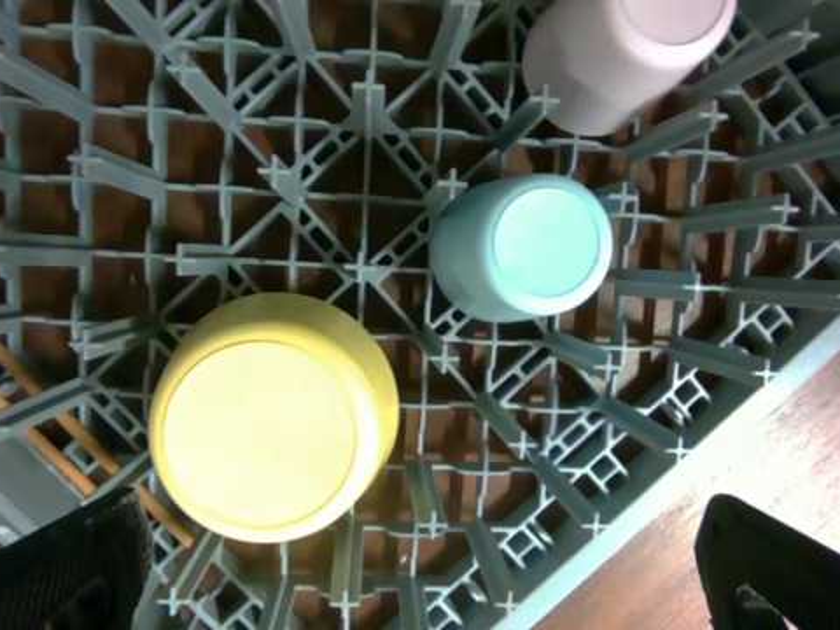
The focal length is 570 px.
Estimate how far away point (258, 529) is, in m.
0.243
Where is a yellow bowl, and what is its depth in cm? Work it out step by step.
Pixel: (273, 403)
Opposite edges: (196, 518), (347, 317)
Apparent size = √((347 - 196)² + (518 - 317)²) = 251 px
Actual size ≈ 11.0 cm
Depth = focal length · actual size / apparent size = 570 · 11.0 / 251 = 25.0 cm
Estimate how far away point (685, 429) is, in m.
0.338
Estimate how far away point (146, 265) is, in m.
0.309
